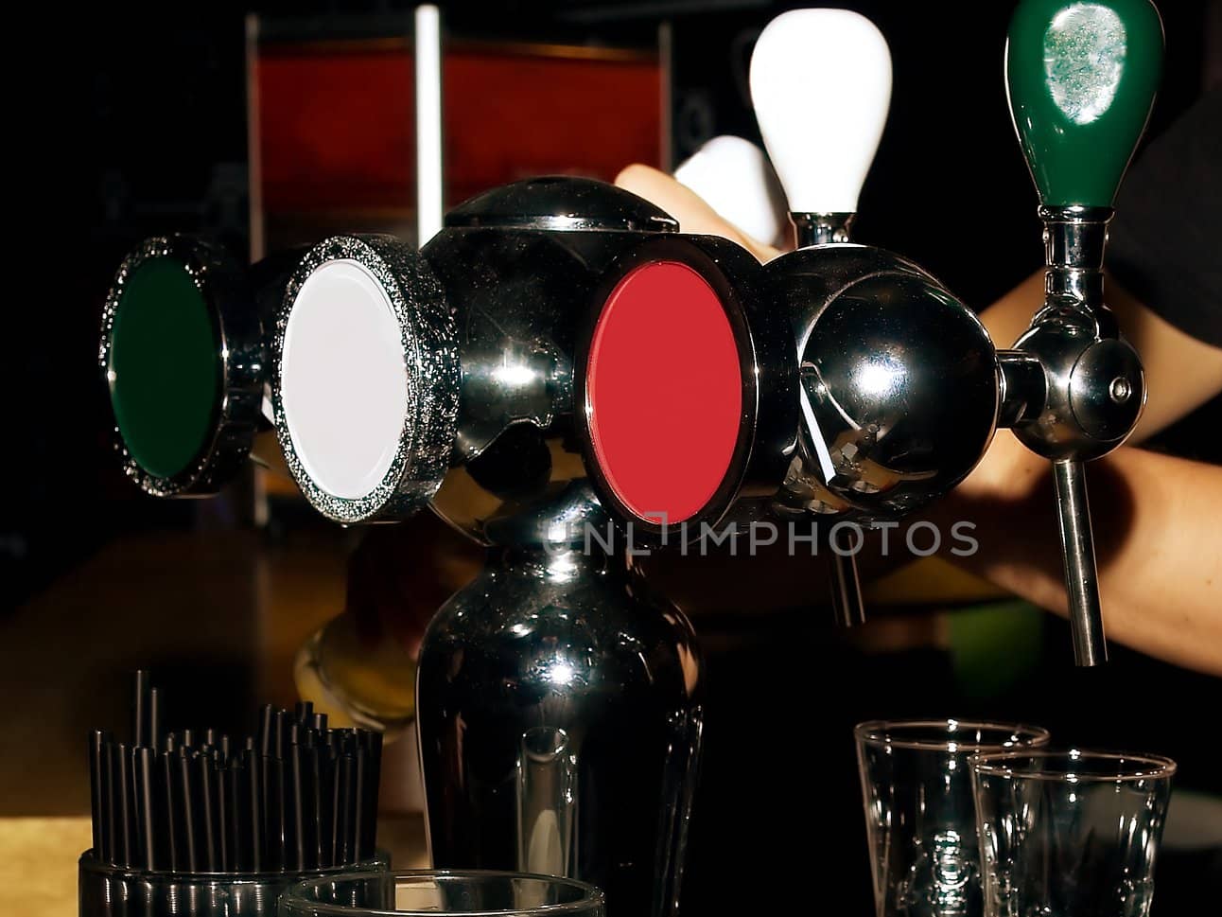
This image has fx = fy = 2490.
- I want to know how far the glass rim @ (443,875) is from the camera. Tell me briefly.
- Estimated at 68 cm.
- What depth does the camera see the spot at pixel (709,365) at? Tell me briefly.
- The depth is 66 cm.
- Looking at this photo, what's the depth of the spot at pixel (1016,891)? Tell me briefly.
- Its depth is about 72 cm.
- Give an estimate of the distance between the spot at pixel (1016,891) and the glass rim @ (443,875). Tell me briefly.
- Straight line: 17 cm.
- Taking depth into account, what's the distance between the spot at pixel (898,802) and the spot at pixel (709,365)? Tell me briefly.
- Around 18 cm.
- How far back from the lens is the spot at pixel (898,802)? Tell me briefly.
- Maybe 78 cm.
